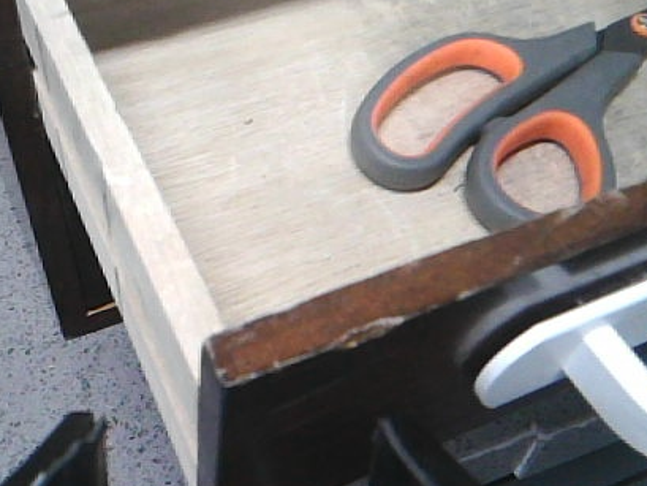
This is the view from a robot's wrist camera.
Q: Which way should the scissors at x=510, y=106 slide to get closer to the centre of the photo, left or right?
A: Left.
Q: Taking rightward in the camera view as positive, is the sideways position of the white bracket at x=636, y=374 minus that of the gripper positive or negative?
A: Positive.
